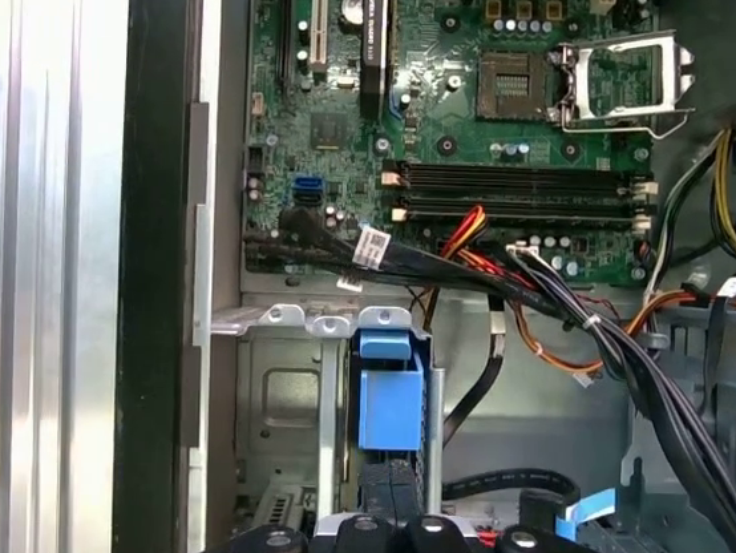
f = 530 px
Is the camera closer to the disk seen at [389, 412] than to pixel [1, 322]?
(1) No
(2) Yes
2

Distance of pixel [75, 463] from camera < 17 cm?
(1) Yes
(2) No
2

Relative to the camera, is pixel [198, 67] farther off than pixel [310, 371]?
(1) No
(2) Yes
1

How much farther into the scene does pixel [319, 181] lie than pixel [694, 416]?
(1) 2.8 cm
(2) 7.4 cm
(3) 4.6 cm
(4) 1.8 cm
2

distance camera pixel [275, 404]
(1) 17.2 cm
(2) 61.9 cm
(3) 32.7 cm
(4) 9.1 cm
3

Find the distance between the disk seen at [389, 412] and pixel [275, 404].
(1) 16.8 cm
(2) 8.3 cm
1

